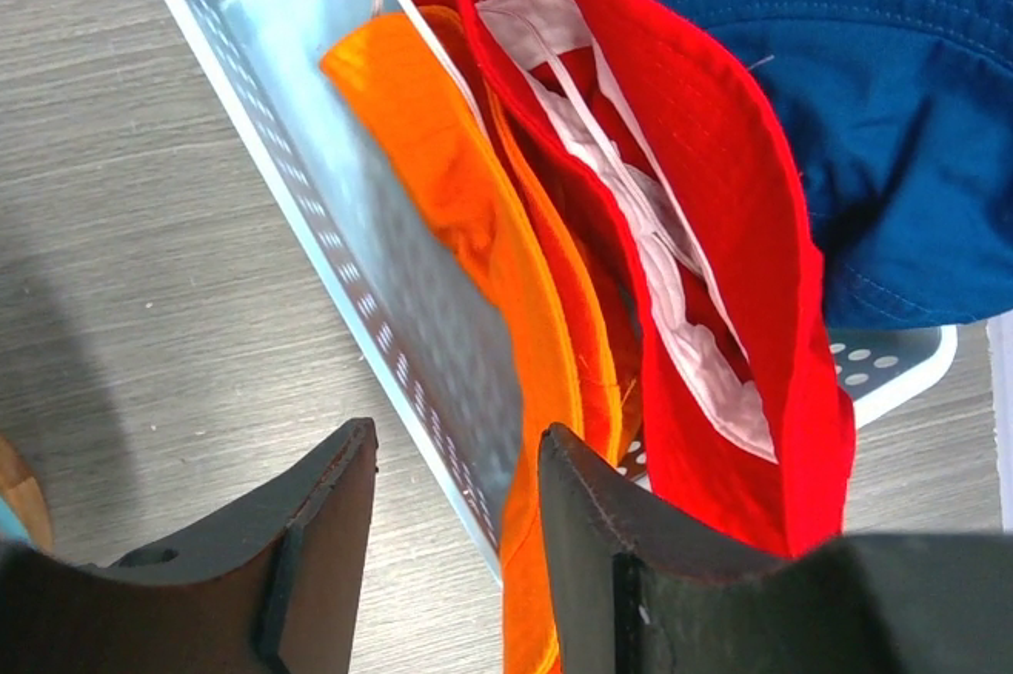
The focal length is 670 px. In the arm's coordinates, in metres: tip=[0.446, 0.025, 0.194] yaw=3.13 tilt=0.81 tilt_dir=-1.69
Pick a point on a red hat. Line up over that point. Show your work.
Red hat: at (730, 240)
Where the gripper would land: (419, 368)
Offset right in the picture ≈ 0.086 m
Offset up in the picture ≈ 0.048 m
Picture right, in the arm's axes = (cos(yaw), sin(yaw)) = (cos(3.13), sin(3.13)) = (-1.000, 0.012)
Picture up, in the arm's axes = (-sin(yaw), cos(yaw)) = (-0.012, -1.000)
Move = offset right × picture right + offset up × picture up = 0.086 × (-1.000, 0.012) + 0.048 × (-0.012, -1.000) = (-0.087, -0.047) m
Goal = tip + move = (0.446, 0.025) + (-0.087, -0.047) = (0.359, -0.022) m
Length of the move = √((-0.087)² + (-0.047)²) = 0.099 m
Already lined up (within 0.02 m)? 0.099 ≥ 0.02, so no
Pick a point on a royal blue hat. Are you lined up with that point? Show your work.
Royal blue hat: at (946, 146)
Where the gripper would land: (419, 368)
Offset right in the picture ≈ 0.167 m
Offset up in the picture ≈ 0.080 m
Picture right, in the arm's axes = (cos(yaw), sin(yaw)) = (cos(3.13), sin(3.13)) = (-1.000, 0.012)
Picture up, in the arm's axes = (-sin(yaw), cos(yaw)) = (-0.012, -1.000)
Move = offset right × picture right + offset up × picture up = 0.167 × (-1.000, 0.012) + 0.080 × (-0.012, -1.000) = (-0.168, -0.078) m
Goal = tip + move = (0.446, 0.025) + (-0.168, -0.078) = (0.278, -0.053) m
Length of the move = √((-0.168)² + (-0.078)²) = 0.185 m
Lined up (within 0.02 m)? 0.185 ≥ 0.02, so no
